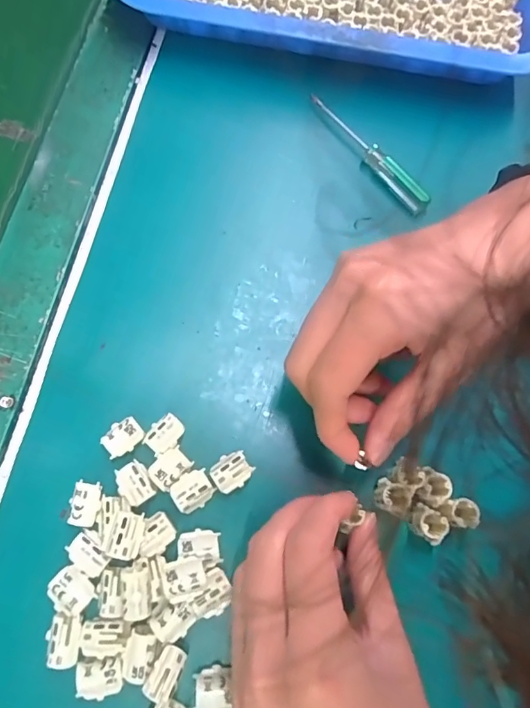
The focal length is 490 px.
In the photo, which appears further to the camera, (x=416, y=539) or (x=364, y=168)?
(x=364, y=168)

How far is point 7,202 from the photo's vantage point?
321 mm

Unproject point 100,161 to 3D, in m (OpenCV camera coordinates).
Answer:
(-0.116, -0.135, 0.329)

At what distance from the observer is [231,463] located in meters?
0.271

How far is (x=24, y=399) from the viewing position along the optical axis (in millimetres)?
282

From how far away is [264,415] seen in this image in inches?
11.55

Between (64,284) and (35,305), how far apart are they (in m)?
0.022

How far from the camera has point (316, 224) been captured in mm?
335

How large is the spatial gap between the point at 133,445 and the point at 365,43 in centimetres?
30.7

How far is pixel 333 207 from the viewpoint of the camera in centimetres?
34.0

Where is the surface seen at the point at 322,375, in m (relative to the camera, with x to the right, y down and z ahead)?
(0.027, 0.010, 0.234)

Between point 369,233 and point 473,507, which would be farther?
point 369,233

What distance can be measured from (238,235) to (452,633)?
25.2cm

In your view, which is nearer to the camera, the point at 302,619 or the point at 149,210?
the point at 302,619

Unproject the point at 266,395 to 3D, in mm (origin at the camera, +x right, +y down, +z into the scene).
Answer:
(1, 24, 297)

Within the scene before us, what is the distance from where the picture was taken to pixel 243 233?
330 millimetres

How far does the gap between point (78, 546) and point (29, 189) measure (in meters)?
0.231

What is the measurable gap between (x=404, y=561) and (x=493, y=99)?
0.329 meters

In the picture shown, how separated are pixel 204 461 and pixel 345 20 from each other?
331 mm

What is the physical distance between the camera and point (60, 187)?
0.320 meters

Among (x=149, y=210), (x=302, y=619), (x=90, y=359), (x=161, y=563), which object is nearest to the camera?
(x=302, y=619)

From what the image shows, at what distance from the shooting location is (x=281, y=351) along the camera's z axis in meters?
0.305

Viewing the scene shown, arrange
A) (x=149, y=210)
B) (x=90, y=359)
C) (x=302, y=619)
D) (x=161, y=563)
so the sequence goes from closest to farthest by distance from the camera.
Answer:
(x=302, y=619) < (x=161, y=563) < (x=90, y=359) < (x=149, y=210)
